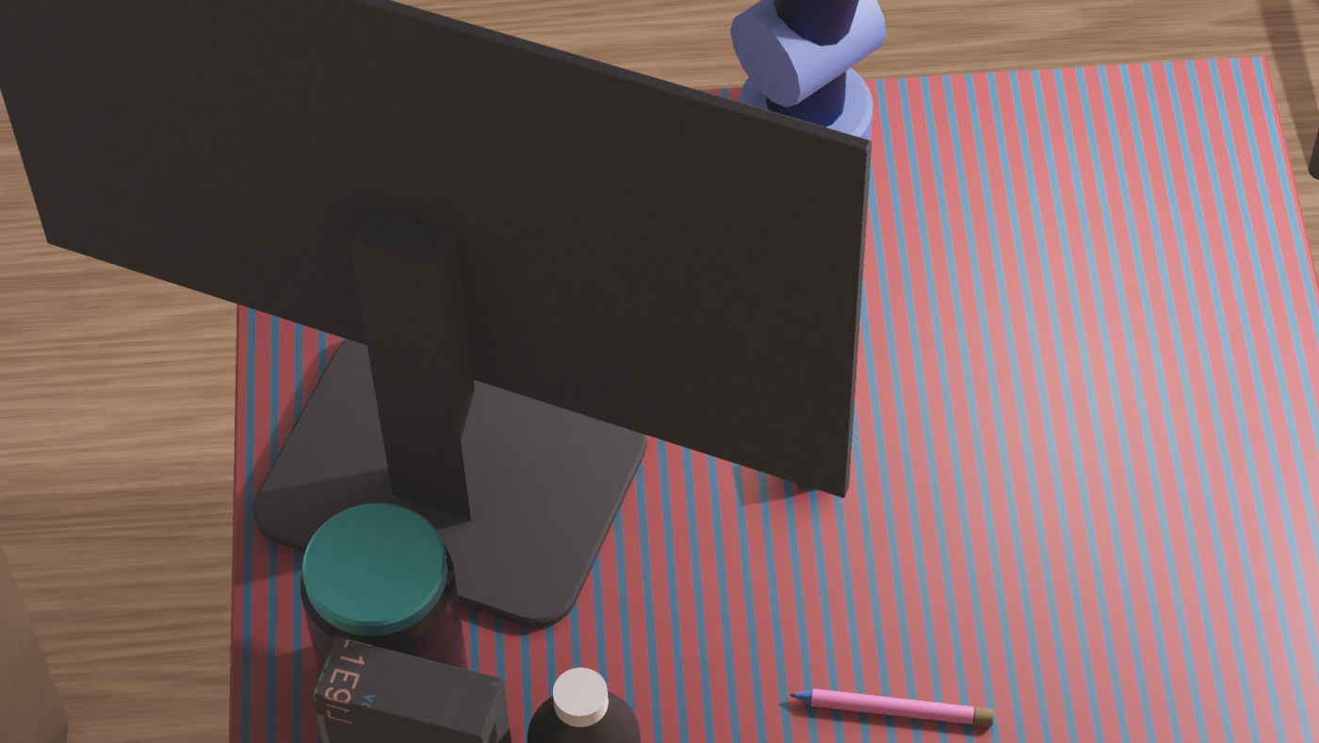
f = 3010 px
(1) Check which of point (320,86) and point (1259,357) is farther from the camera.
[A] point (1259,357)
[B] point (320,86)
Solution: [A] point (1259,357)
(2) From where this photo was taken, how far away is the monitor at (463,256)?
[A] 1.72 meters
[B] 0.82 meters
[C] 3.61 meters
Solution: [A] 1.72 meters
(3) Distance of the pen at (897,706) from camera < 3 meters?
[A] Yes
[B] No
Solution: [A] Yes
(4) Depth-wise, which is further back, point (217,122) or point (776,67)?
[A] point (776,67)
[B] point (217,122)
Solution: [A] point (776,67)
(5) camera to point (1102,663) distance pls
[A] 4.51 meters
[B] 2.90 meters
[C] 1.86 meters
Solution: [C] 1.86 meters
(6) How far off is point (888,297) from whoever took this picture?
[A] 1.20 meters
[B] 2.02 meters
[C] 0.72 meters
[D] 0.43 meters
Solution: [B] 2.02 meters
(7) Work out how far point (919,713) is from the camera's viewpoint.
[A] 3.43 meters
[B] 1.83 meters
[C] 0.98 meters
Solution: [B] 1.83 meters
